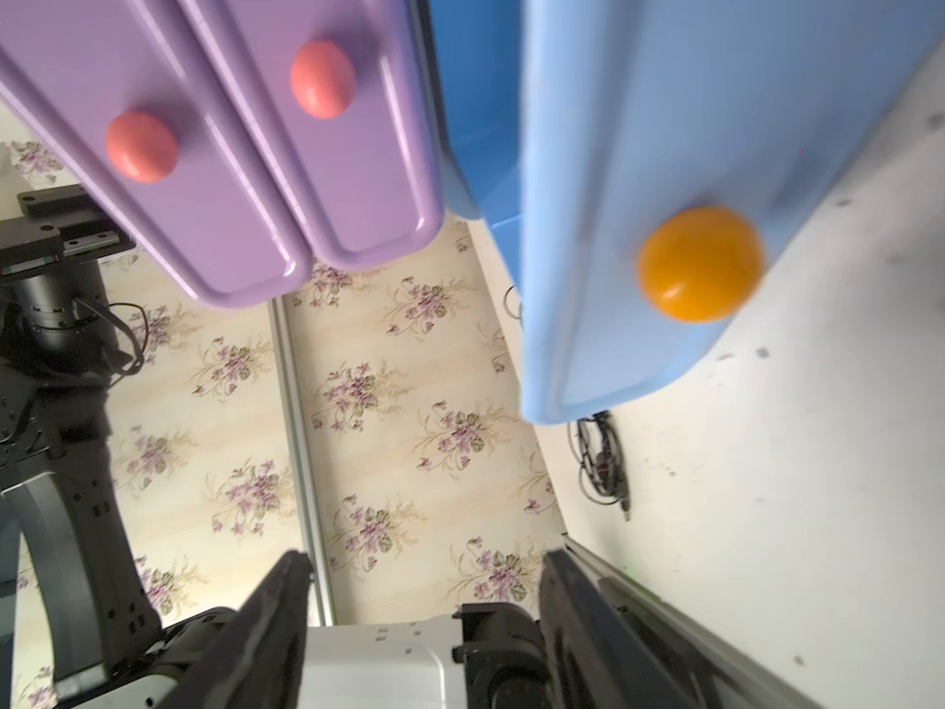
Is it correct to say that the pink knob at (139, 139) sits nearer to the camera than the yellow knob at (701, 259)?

No

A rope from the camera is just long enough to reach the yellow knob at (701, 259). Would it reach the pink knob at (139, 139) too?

No

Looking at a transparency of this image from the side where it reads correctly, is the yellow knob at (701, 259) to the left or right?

Right

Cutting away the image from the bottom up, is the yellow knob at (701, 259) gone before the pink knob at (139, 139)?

Yes

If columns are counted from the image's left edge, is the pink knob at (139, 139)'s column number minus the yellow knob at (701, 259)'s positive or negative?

Negative

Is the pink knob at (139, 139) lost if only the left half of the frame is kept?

No

